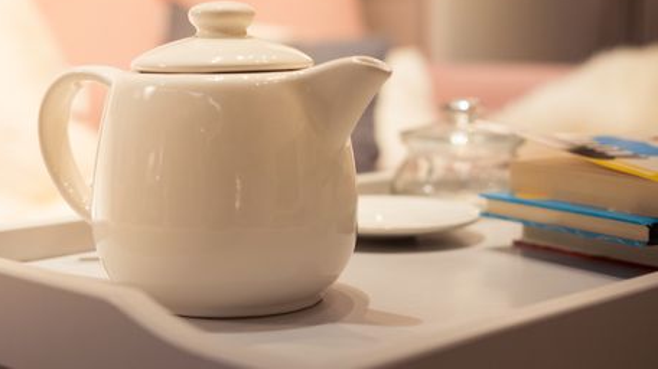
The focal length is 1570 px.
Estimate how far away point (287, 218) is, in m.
0.882
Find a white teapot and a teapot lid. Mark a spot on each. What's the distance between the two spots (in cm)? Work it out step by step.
White teapot: at (218, 169), depth ≈ 87.2 cm
Teapot lid: at (221, 46), depth ≈ 89.8 cm
Offset in the image plane ≈ 6.9 cm
Depth offset = 89.8 - 87.2 = 2.6 cm
Straight-line distance = sqrt(offset in the image plane^2 + depth offset^2) = sqrt(6.9^2 + 2.6^2) = 7.4 cm
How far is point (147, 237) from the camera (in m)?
0.885
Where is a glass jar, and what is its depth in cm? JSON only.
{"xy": [455, 156], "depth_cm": 123.1}
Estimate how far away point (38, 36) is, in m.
1.688
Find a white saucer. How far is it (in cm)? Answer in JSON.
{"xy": [411, 215], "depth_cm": 112.4}
